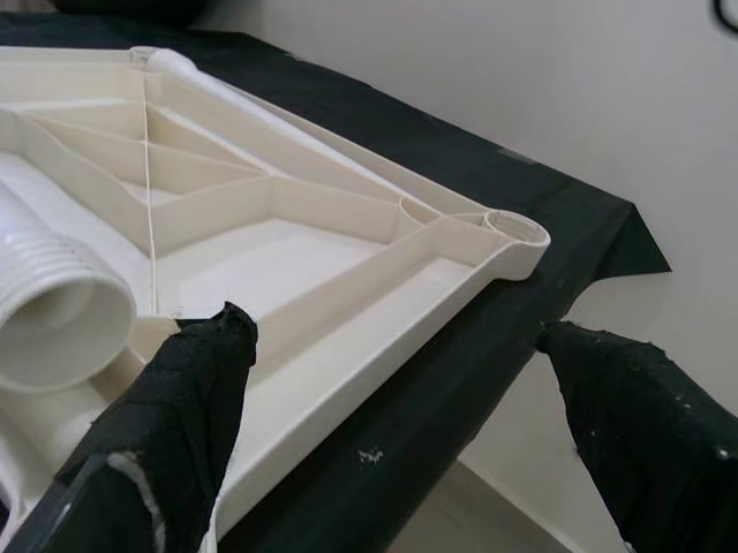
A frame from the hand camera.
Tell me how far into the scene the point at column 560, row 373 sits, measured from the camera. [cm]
9.7cm
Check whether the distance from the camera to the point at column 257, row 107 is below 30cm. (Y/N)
N
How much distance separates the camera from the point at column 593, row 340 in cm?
8.8cm
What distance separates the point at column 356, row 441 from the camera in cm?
21.4cm
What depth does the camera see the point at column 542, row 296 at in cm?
35.9cm
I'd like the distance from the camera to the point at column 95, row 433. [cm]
6.0cm
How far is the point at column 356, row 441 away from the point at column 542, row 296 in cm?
20.9cm
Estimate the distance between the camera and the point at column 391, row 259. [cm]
29.7cm
